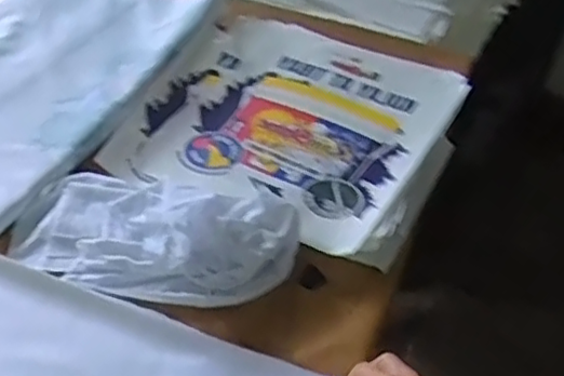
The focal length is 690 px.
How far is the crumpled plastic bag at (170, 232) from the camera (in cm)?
77.1
